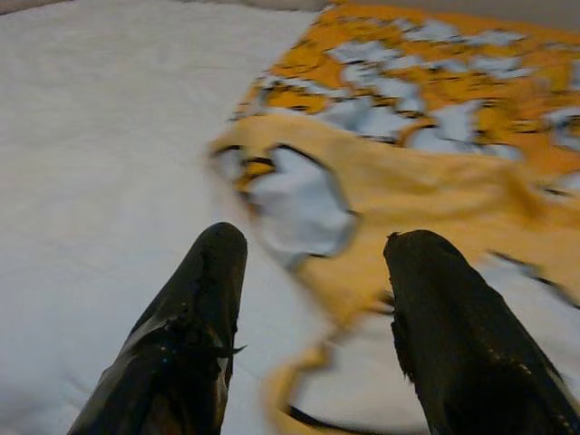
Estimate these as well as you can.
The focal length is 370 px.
Which object lies further away from the lens, the surface at column 274, row 21 or the surface at column 318, row 82?
(A) the surface at column 274, row 21
(B) the surface at column 318, row 82
(A)
camera to the surface at column 187, row 105 longer than camera to the surface at column 330, row 35?
(A) No
(B) Yes
(A)
At what distance from the camera does the surface at column 345, row 244 appear?
(A) 78 cm
(B) 32 cm
(C) 50 cm
(D) 20 cm
(B)
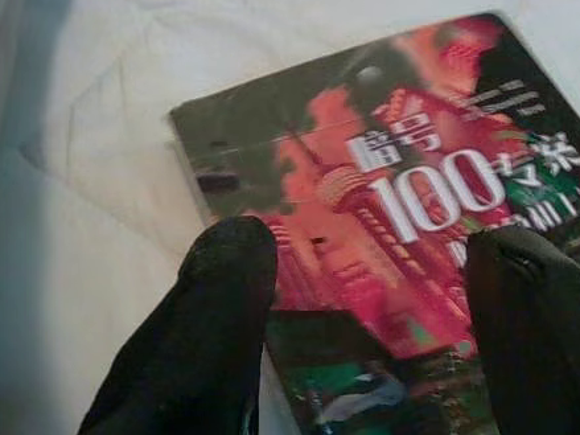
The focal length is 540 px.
Which object lies further away from the lens, the surface at column 181, row 310 or the surface at column 204, row 122?
(A) the surface at column 181, row 310
(B) the surface at column 204, row 122
(B)
camera to the surface at column 548, row 64 longer than camera to the surface at column 61, row 291?
(A) Yes
(B) No
(A)
At what distance from the camera does the surface at column 309, row 340 appear?
(A) 27 cm
(B) 16 cm
(C) 45 cm
(D) 78 cm
(B)
